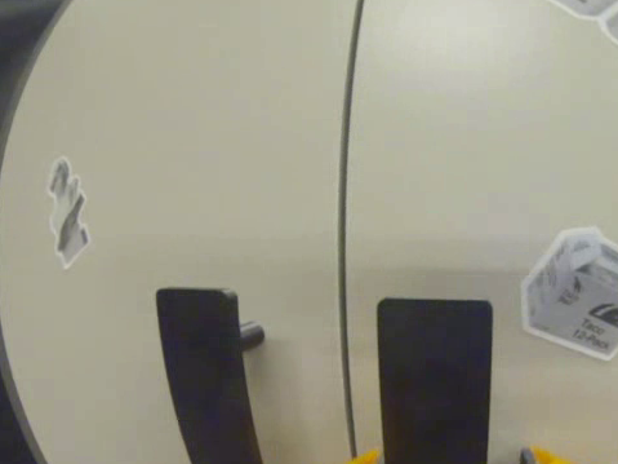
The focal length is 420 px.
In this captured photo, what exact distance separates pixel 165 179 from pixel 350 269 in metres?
0.094

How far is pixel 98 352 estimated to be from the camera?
187 millimetres

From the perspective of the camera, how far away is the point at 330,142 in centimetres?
14.7

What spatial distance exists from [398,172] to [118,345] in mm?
156

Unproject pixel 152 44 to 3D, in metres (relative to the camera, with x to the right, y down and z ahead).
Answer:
(-0.091, -0.111, 0.187)

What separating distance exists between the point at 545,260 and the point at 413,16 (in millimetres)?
117

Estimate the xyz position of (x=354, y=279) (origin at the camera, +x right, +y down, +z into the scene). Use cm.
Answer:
(1.5, 1.9, 14.1)

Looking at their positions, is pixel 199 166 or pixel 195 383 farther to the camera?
pixel 199 166

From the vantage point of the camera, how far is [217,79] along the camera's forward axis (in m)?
0.168

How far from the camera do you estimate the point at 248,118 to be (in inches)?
6.31

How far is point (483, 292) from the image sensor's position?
12.5 cm

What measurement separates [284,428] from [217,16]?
8.25 inches

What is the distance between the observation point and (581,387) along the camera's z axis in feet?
0.358

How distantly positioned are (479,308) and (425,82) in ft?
0.305

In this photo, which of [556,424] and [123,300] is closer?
[556,424]

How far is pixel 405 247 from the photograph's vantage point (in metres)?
0.135

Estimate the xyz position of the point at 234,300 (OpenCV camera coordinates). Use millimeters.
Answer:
(-22, 21, 115)

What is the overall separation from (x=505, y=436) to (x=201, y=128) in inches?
7.14

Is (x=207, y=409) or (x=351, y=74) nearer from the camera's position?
(x=207, y=409)

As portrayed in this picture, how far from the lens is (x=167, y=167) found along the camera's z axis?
0.568 ft

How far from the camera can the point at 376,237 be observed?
0.455 ft
